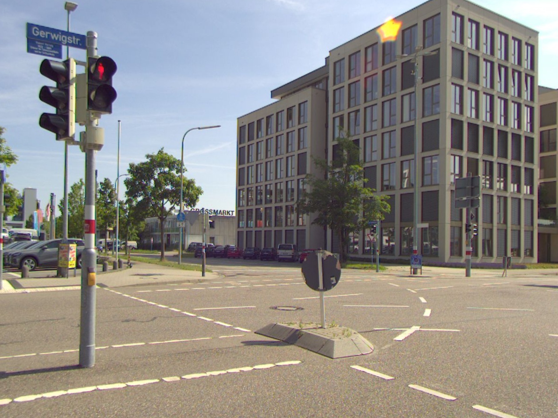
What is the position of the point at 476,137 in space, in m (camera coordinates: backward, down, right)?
(-52.52, -7.21, 20.81)

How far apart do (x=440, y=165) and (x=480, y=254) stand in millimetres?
10910

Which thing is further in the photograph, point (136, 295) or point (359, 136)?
point (359, 136)

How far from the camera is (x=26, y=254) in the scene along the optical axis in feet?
72.9

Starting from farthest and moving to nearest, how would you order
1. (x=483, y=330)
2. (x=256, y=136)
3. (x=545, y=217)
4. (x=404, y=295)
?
(x=256, y=136) → (x=545, y=217) → (x=404, y=295) → (x=483, y=330)

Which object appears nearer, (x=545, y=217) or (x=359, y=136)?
(x=359, y=136)

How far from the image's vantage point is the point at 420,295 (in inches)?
533

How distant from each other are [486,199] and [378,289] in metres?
43.1

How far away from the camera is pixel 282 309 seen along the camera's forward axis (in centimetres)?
958

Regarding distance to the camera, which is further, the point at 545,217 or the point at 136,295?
the point at 545,217

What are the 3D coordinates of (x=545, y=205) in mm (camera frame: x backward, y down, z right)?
(-69287, -348, 36625)

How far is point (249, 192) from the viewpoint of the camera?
78.1 metres

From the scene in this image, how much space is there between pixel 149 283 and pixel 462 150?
43.4 metres

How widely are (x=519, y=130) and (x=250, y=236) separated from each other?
39381 millimetres

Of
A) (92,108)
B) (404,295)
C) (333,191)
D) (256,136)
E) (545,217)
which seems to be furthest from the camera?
(256,136)

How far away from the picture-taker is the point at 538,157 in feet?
231

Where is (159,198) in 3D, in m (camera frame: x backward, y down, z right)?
(-33.25, -0.73, -8.80)

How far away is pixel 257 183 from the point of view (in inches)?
2976

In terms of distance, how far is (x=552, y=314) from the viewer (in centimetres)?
1026

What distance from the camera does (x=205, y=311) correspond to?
902 centimetres

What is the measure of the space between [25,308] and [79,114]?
5690mm

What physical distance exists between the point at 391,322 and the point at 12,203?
13888 millimetres

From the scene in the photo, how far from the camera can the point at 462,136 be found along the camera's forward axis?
50922 mm
